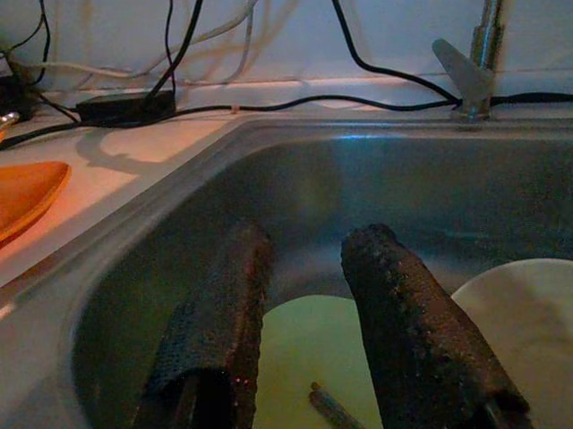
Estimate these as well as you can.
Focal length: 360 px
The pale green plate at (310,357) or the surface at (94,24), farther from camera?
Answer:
surface at (94,24)
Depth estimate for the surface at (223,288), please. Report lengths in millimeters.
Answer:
69
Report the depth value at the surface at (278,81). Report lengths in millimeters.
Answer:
487
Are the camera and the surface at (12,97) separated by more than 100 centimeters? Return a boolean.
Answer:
False
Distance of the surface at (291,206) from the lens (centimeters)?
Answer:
41.4
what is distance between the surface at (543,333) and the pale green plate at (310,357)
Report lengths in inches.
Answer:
7.9
